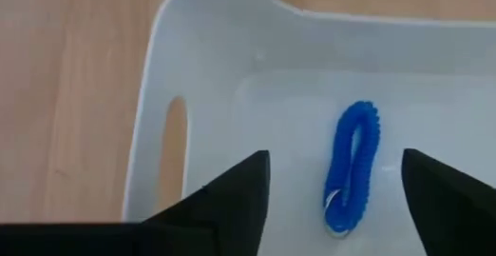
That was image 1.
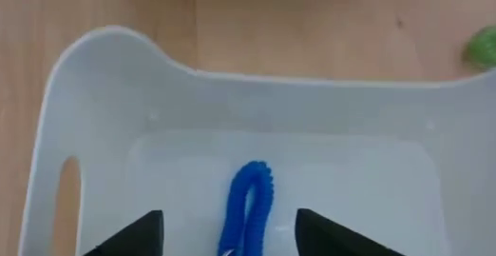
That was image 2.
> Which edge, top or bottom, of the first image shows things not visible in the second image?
bottom
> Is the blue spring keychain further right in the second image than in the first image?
no
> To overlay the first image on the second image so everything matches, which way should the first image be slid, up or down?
down
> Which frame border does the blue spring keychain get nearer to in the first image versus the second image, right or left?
right
